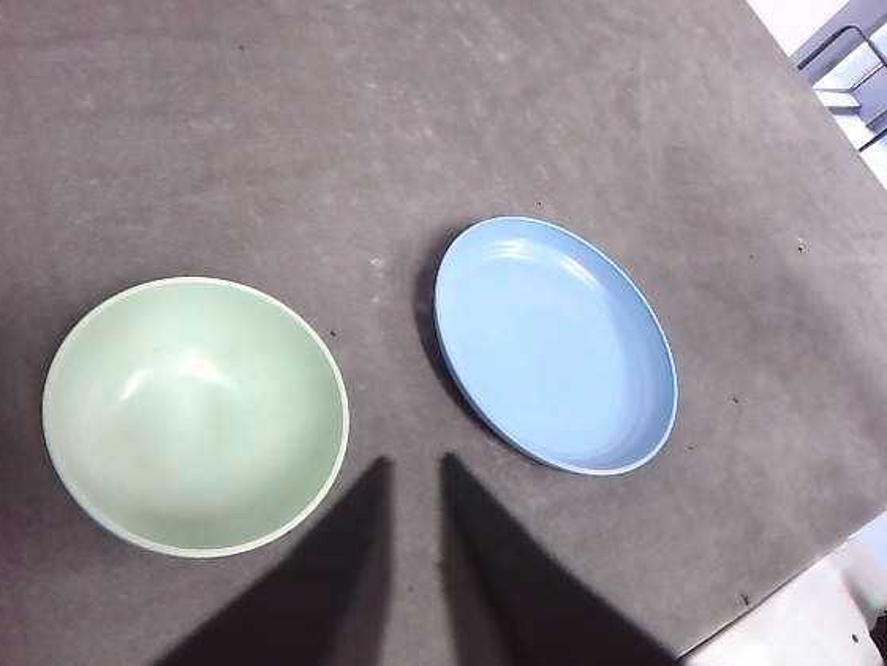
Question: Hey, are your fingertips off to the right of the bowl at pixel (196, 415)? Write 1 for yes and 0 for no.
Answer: 1

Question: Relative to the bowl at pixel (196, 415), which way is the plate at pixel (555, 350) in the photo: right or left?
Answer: right

